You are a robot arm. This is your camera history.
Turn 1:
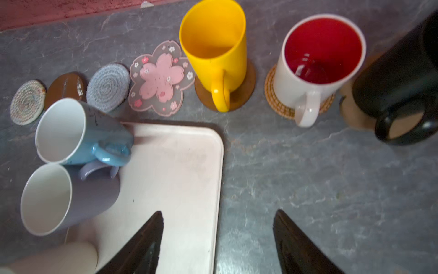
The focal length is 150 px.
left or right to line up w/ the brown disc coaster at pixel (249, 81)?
right
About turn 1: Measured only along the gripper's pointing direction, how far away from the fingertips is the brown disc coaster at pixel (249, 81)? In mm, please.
about 213 mm
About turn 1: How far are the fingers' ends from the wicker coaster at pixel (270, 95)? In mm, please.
about 219 mm
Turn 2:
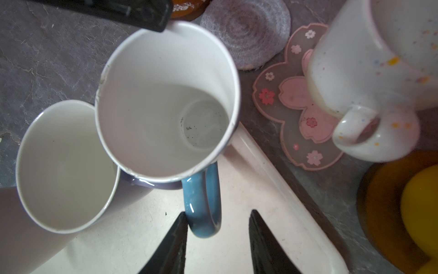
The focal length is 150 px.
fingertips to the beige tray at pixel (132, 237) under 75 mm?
no
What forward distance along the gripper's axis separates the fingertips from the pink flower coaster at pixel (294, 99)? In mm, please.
about 109 mm
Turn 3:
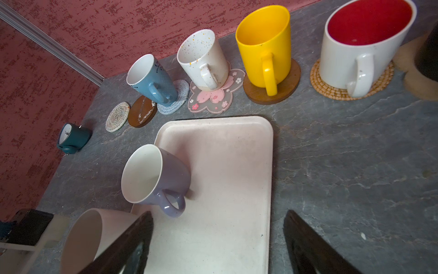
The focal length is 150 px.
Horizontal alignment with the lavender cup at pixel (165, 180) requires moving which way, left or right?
left
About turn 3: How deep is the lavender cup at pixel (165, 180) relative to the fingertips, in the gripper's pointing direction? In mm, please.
about 117 mm
